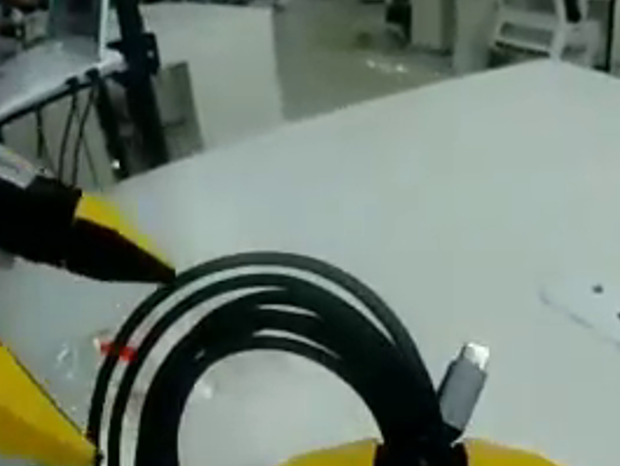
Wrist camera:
Prompt: Could you work out the distance between the surface at <459, 17> and the surface at <132, 286>? Answer in a sentence.
Response: That's roughly 350.5 cm.

Prompt: What is the depth separation between the surface at <342, 460> and the surface at <132, 286>, the farther of the two? Tell me briefly.
Response: 31.9 cm, approximately.

Prompt: Is the surface at <305, 336> farther from the camera than the surface at <494, 305>, or is it the other way around? Tell me briefly.
Response: Farther: the surface at <494, 305>

Prompt: Given the surface at <169, 429> and the surface at <459, 17>, return the one farther from the camera. Answer in a sentence.
Response: I think the surface at <459, 17>.

